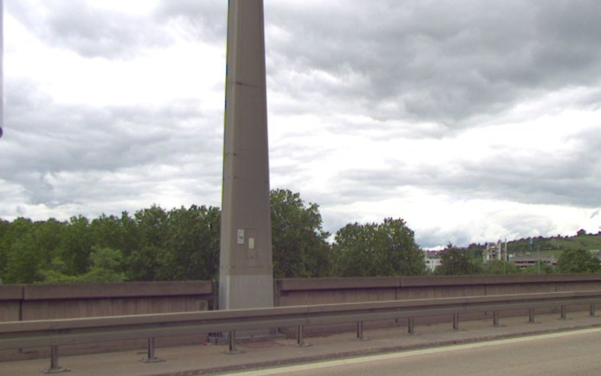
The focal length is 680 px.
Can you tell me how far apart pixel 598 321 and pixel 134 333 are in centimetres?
1087

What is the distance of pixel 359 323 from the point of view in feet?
38.1

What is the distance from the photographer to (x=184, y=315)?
8996 mm

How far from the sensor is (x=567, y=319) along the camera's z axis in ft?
49.1

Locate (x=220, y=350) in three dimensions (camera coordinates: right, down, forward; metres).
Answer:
(-1.17, 2.30, 9.81)

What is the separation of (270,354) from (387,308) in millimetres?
2903

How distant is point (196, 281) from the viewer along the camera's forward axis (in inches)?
418

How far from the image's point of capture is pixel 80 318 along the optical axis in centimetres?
946

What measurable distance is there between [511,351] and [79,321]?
6.49 meters

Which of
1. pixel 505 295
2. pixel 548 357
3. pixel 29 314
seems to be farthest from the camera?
pixel 505 295

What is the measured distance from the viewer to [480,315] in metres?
15.2

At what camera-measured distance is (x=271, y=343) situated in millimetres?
10561

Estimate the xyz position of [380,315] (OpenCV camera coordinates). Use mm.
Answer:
(1354, 2088, 11393)

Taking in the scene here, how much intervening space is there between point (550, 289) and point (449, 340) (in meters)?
6.61

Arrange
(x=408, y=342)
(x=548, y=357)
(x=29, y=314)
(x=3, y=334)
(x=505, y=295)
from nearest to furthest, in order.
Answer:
(x=3, y=334), (x=29, y=314), (x=548, y=357), (x=408, y=342), (x=505, y=295)

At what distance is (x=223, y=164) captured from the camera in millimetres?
11229

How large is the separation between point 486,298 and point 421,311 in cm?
196

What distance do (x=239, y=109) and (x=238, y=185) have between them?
1216 millimetres

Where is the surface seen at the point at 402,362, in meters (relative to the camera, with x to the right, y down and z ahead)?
(1.44, 2.36, 9.41)

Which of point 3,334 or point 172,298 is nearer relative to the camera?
point 3,334

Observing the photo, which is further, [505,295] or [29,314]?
[505,295]

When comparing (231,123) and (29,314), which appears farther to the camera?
(231,123)

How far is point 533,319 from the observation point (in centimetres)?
1475
